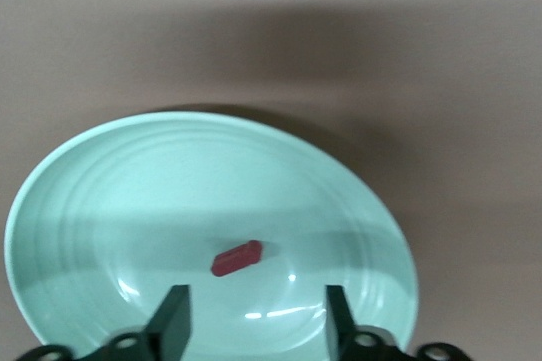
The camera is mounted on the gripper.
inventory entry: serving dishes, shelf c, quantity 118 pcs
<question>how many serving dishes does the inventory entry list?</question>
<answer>118 pcs</answer>
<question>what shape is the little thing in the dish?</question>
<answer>it's a short, stubby oblong.</answer>
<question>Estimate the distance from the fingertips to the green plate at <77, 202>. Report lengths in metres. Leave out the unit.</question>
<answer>0.098</answer>
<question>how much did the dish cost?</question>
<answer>can't tell from the photo</answer>
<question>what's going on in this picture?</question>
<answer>a small red object sits in a shiny pale green dish on a plain brownish surface, with two dark gripper fingers at the bottom edge.</answer>
